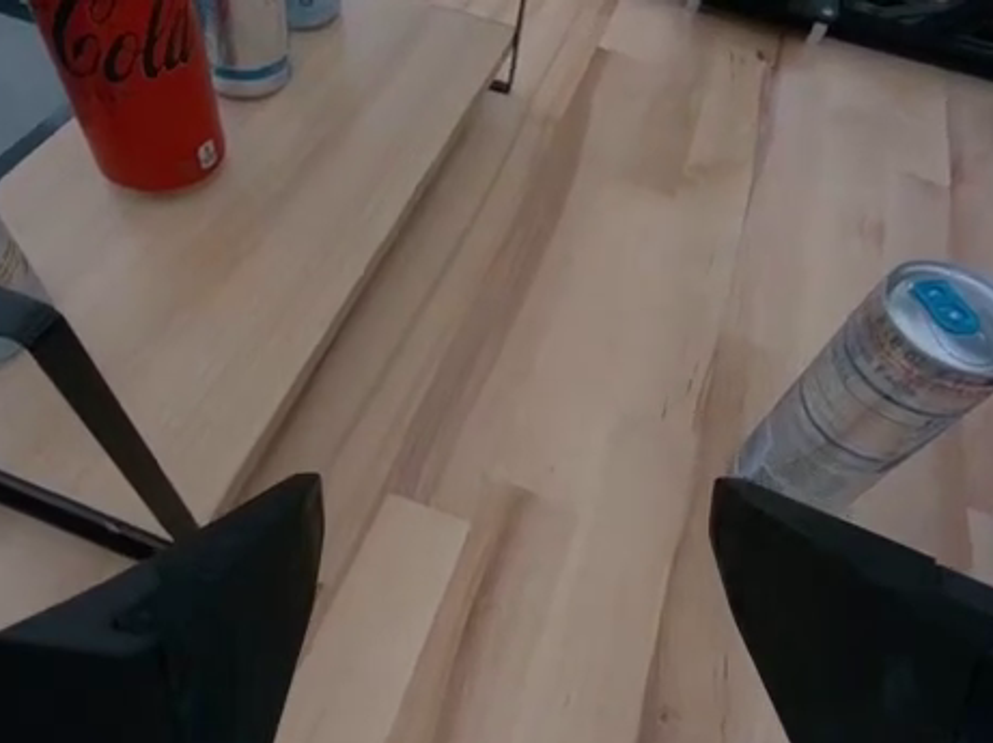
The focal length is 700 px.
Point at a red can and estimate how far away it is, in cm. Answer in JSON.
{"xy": [126, 44], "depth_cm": 29.0}
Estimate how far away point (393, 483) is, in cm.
33.4
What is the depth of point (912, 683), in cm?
6.7
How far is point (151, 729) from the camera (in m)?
0.06
